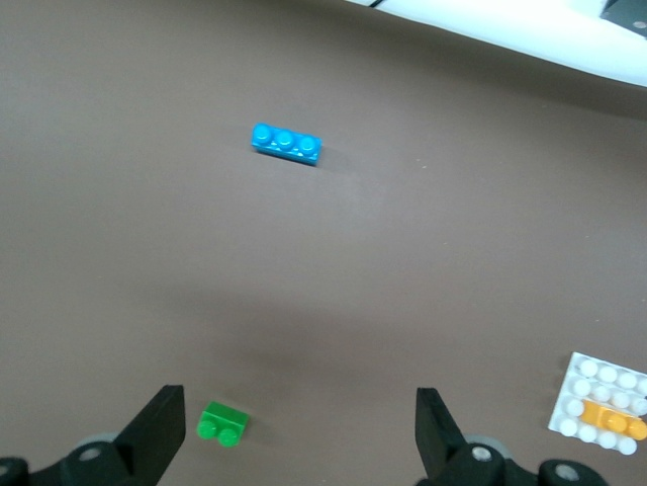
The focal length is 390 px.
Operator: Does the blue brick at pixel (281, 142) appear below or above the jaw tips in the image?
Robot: above
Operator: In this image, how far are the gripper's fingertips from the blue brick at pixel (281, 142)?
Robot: 0.424 metres
